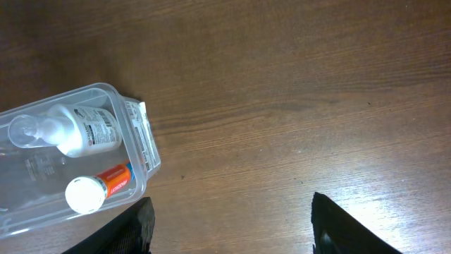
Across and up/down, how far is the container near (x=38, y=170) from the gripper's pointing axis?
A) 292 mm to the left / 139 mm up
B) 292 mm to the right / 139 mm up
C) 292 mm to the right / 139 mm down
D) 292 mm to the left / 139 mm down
D) 292 mm to the left / 139 mm down

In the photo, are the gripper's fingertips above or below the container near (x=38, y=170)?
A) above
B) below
B) below

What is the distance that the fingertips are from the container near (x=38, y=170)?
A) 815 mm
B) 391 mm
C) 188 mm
B) 391 mm

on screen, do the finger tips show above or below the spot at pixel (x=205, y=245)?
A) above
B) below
A) above

